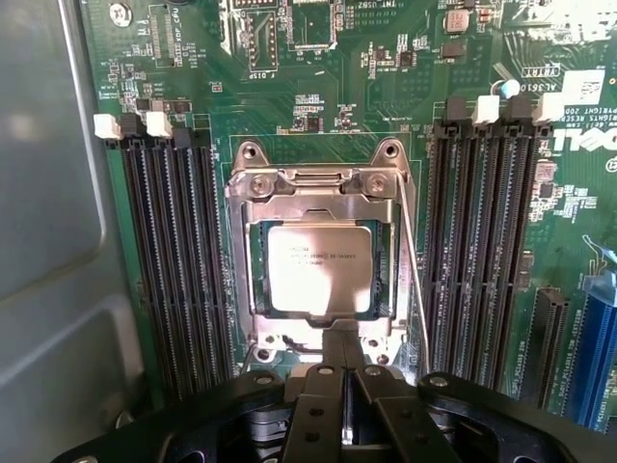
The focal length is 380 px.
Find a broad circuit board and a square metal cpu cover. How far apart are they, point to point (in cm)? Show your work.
Broad circuit board: at (313, 79), depth ≈ 14.2 cm
Square metal cpu cover: at (320, 264), depth ≈ 15.5 cm
Gap across the image ≈ 7.0 cm
Depth gap = 15.5 - 14.2 = 1.3 cm
Straight-line distance = √(gap across the image² + depth gap²) = √(7.0² + 1.3²) = 7.1 cm
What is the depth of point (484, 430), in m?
0.09
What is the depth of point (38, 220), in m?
0.13
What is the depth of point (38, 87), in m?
0.13
